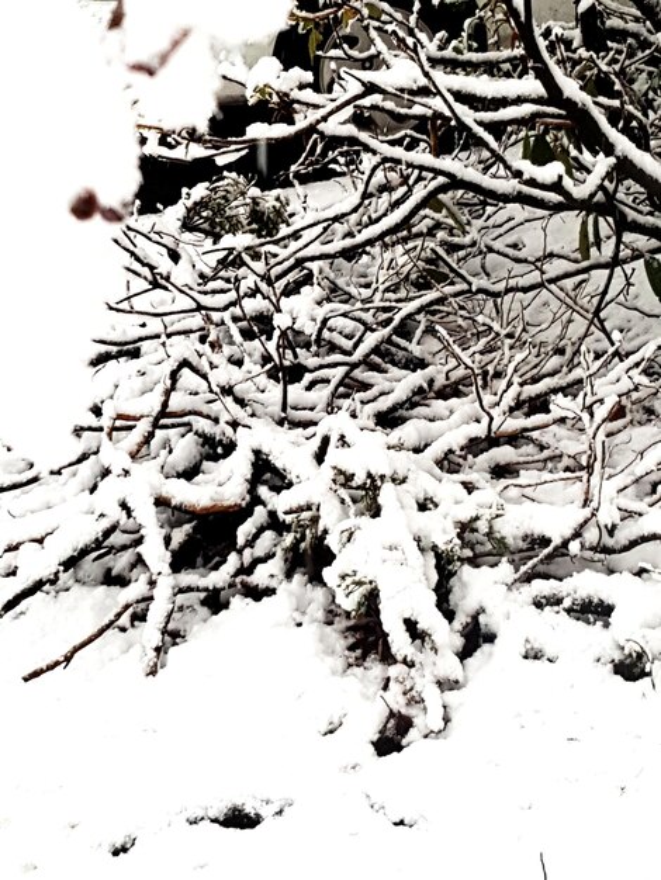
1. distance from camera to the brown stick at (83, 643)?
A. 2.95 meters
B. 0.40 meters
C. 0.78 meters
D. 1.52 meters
A. 2.95 meters
